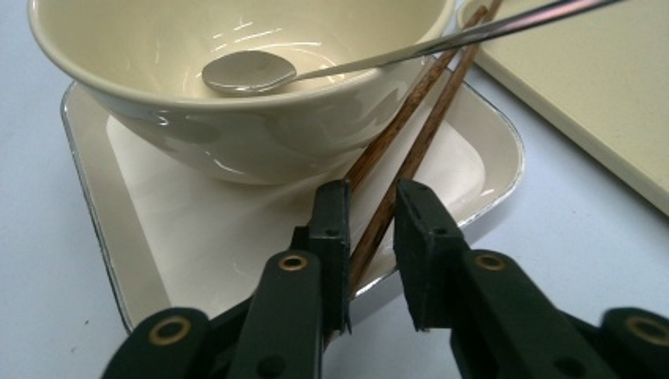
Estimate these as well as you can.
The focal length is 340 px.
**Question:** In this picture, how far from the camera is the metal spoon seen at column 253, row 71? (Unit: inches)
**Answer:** 5.8 inches

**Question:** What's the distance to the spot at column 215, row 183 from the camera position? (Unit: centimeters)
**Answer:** 13.9 centimeters

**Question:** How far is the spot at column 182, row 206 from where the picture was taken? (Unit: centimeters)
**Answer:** 13.4 centimeters

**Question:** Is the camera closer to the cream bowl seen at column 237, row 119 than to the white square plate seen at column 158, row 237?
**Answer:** yep

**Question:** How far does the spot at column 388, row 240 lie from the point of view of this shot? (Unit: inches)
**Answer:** 4.4 inches

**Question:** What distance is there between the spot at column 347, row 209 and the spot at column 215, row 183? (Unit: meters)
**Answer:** 0.071 meters

